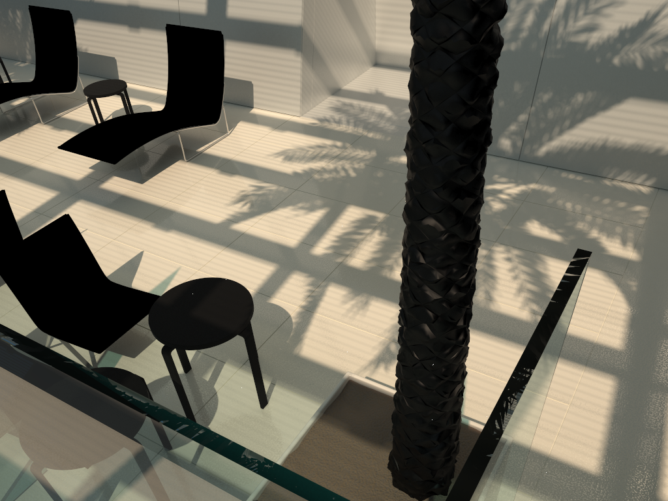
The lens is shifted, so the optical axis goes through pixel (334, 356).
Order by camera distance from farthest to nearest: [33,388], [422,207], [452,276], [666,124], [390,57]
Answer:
[390,57]
[666,124]
[452,276]
[422,207]
[33,388]

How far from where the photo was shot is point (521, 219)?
220 inches

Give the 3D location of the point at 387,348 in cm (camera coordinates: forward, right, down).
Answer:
(444, 42, -6)

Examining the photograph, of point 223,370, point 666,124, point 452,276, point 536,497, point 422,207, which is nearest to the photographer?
point 422,207

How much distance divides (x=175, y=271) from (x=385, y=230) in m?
2.05

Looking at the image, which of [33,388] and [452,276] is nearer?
[33,388]

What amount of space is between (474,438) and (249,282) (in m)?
2.82

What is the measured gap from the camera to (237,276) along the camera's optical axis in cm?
521

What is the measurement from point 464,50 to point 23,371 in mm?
1267

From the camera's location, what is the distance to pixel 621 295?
4.70 m

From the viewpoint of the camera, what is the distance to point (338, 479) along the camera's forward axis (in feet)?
9.59

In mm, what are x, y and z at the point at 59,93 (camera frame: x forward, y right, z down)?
(7997, -3857, -3694)

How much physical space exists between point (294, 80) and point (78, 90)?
148 inches

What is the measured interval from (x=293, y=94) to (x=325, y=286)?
3.79m

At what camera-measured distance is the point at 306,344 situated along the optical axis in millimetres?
4525

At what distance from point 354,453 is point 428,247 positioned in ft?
4.86

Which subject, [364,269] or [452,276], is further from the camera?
[364,269]

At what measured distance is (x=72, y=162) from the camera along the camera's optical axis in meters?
7.08

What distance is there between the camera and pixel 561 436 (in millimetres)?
3761

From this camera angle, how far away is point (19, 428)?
103 cm

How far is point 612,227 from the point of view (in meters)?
5.40

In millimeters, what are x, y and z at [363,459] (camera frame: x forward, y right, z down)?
(2996, 156, 544)

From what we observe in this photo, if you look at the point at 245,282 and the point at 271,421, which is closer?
the point at 271,421
